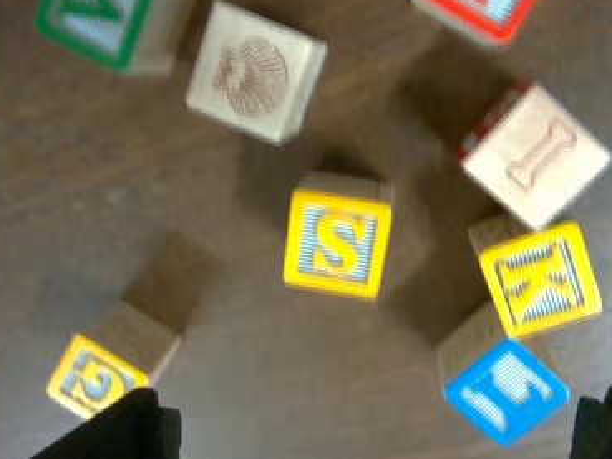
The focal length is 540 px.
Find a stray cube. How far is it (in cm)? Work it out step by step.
Position in the image: (257, 70)
Endpoints: (232, 127), (273, 24)
Span in pixels = sqrt((273 - 232)^2 + (127 - 24)^2) = 111 px
Real span: about 3.1 cm
Distance = focal length * real span / span in pixels = 540 * 3.1 / 111 = 15.1 cm
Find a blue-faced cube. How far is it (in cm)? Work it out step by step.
Position in the image: (505, 390)
Endpoints: (451, 333), (537, 426)
Span in pixels = sqrt((537 - 451)^2 + (426 - 333)^2) = 127 px
Real span: about 4.1 cm
Distance = focal length * real span / span in pixels = 540 * 4.1 / 127 = 17.4 cm
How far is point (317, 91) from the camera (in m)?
0.18
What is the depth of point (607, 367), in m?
0.20
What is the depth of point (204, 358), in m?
0.22
